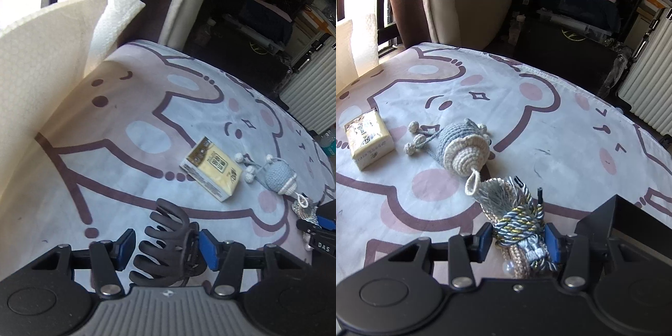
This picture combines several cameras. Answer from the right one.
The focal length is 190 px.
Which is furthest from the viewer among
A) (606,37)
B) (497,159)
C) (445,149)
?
(606,37)

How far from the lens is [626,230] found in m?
0.159

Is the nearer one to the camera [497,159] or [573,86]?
[497,159]

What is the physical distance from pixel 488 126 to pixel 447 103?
0.077 m

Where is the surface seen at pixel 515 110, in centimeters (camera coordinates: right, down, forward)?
(1.7, -8.7, 28.1)

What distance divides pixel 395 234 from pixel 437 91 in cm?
22.3

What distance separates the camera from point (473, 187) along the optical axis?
14.3 centimetres

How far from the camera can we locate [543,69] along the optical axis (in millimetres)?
612

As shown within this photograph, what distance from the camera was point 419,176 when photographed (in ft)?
0.633

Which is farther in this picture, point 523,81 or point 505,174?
point 523,81

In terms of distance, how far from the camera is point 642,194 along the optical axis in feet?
0.774

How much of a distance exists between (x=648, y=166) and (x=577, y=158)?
0.163m

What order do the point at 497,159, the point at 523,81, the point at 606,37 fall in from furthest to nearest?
the point at 606,37, the point at 523,81, the point at 497,159

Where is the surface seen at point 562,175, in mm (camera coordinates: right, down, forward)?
(70, 9, 225)

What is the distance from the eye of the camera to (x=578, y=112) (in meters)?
0.311

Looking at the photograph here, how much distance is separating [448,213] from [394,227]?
0.188 feet

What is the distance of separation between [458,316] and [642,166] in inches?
13.64

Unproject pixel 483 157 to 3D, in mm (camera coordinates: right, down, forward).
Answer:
(-19, -10, 180)

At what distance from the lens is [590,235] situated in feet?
0.476

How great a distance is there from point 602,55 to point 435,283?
704 millimetres

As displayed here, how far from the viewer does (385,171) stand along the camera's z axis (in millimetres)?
188

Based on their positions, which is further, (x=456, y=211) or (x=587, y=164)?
(x=587, y=164)

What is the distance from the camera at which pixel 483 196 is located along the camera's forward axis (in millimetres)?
139
